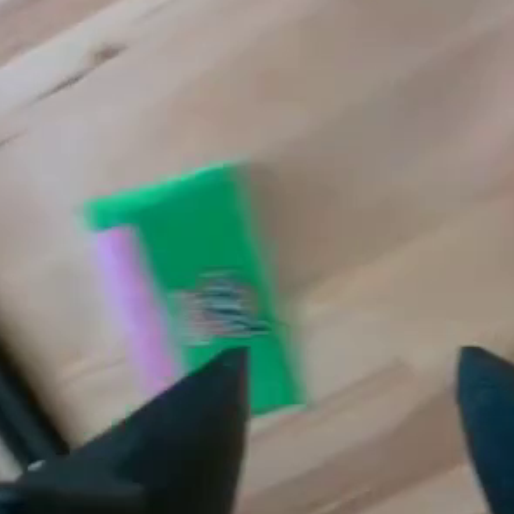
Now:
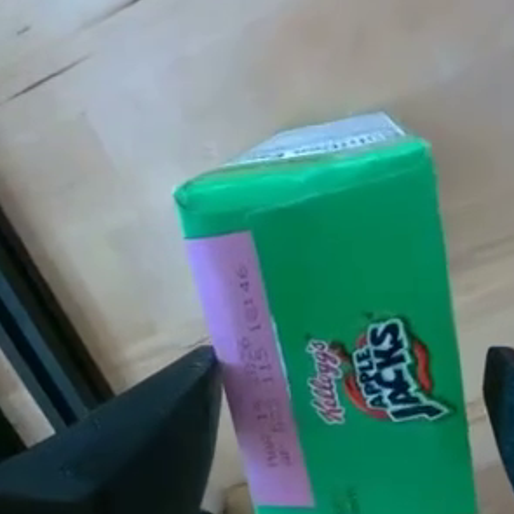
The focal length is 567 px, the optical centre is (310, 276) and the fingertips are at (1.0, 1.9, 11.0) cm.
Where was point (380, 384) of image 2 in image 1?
[222, 313]
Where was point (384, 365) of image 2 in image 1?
[222, 300]
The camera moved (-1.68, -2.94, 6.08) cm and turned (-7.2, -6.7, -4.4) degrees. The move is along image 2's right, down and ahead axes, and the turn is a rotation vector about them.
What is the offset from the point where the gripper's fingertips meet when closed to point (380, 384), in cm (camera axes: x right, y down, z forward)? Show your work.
In image 1: (222, 313)
Lens distortion: small
Corrected for the turn = (222, 313) rotated by (7.2, 6.7, 4.4) degrees = (289, 237)
Shift in y = 237 - 384 = -147 px
Pixels from centre = 237 - 276 = -39 px
Depth = (focal length * move down - pixels from centre * move ahead) / shift = (567 * (-2.94) - (-39) * 6.08) / (-147) = (-1666.98 - (-237.12)) / (-147) = -1429.86 / (-147) = 9.7 cm
Right of the camera = (x - centre x) * depth / focal length = (380 - 310) * 9.7 / 567 = 1.2 cm
Down from the camera = (y - centre y) * depth / focal length = (384 - 276) * 9.7 / 567 = 1.8 cm
From the fingertips = (right, down, depth) - fingertips = (1.2, 1.8, 9.7) - (1.0, 1.9, 11.0) = (0.2, -0.1, -1.3) cm
If I closed now, would that point be between the fingertips? yes
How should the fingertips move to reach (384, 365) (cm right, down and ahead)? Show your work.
In image 1: (222, 300)
Lens distortion: small
Corrected for the turn = (222, 300) rotated by (7.2, 6.7, 4.4) degrees = (290, 225)
Shift in y = 225 - 365 = -140 px
Pixels from centre = 225 - 276 = -51 px
Depth = (focal length * move down - pixels from centre * move ahead) / shift = (567 * (-2.94) - (-51) * 6.08) / (-140) = (-1666.98 - (-310.08)) / (-140) = -1356.9 / (-140) = 9.7 cm
Right of the camera = (x - centre x) * depth / focal length = (384 - 310) * 9.7 / 567 = 1.3 cm
Down from the camera = (y - centre y) * depth / focal length = (365 - 276) * 9.7 / 567 = 1.5 cm
From the fingertips = (right, down, depth) - fingertips = (1.3, 1.5, 9.7) - (1.0, 1.9, 11.0) = (0.3, -0.4, -1.3) cm
If I closed now, would that point be between the fingertips? yes
